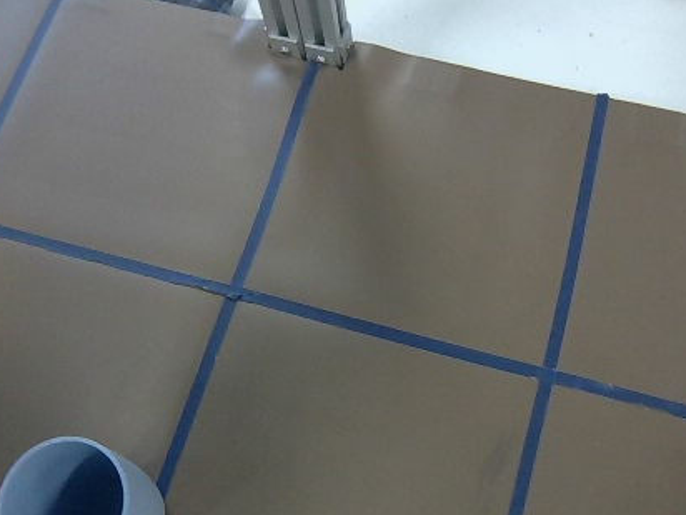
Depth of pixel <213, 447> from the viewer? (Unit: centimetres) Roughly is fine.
55 centimetres

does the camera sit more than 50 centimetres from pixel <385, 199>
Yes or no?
Yes

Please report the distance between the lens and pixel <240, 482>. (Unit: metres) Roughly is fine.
0.54 metres

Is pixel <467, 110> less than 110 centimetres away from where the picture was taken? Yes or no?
Yes

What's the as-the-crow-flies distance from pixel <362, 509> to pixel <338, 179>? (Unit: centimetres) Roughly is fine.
26 centimetres

